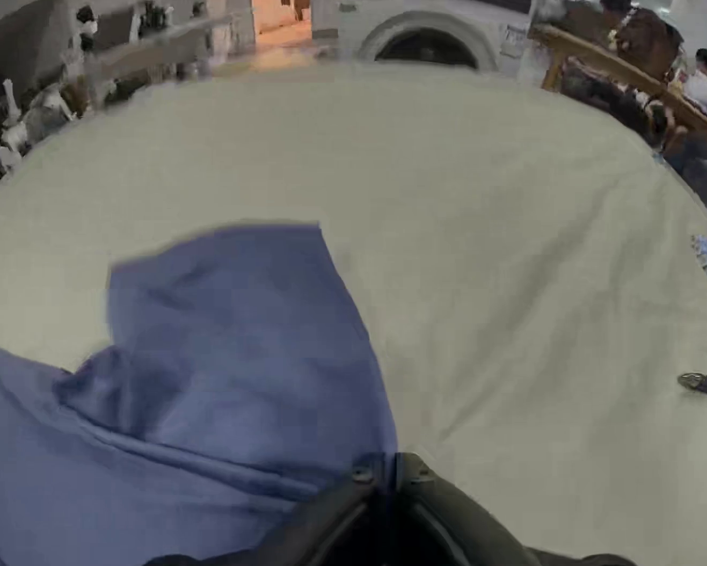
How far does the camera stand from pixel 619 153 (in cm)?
34.3

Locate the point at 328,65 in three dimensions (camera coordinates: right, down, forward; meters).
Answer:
(-0.068, -0.489, 0.581)

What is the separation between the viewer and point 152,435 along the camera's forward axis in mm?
109

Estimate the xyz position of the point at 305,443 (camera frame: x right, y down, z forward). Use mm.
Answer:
(-20, 62, 108)

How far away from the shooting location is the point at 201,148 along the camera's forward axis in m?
0.309

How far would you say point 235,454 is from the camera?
0.106 m

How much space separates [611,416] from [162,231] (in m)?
0.329

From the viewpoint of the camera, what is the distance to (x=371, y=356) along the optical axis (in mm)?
131

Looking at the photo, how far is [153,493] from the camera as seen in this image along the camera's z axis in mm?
94

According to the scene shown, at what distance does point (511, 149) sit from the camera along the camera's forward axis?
0.288 m

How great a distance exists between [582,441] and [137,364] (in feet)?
0.733

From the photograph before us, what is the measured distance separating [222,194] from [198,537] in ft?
0.779

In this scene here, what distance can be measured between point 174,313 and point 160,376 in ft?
0.104

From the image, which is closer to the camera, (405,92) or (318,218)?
(318,218)

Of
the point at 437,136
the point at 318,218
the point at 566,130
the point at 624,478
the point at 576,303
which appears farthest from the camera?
the point at 566,130

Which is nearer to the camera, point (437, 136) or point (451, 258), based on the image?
point (451, 258)

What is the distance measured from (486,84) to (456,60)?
438mm

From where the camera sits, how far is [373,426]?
4.37 inches

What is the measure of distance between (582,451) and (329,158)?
0.931 feet

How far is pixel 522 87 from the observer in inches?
21.37

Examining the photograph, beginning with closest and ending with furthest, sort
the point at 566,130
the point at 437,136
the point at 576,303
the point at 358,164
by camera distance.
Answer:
the point at 576,303, the point at 358,164, the point at 437,136, the point at 566,130

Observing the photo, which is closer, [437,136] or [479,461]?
[479,461]

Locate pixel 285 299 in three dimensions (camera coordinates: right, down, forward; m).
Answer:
(-0.032, 0.007, 0.141)
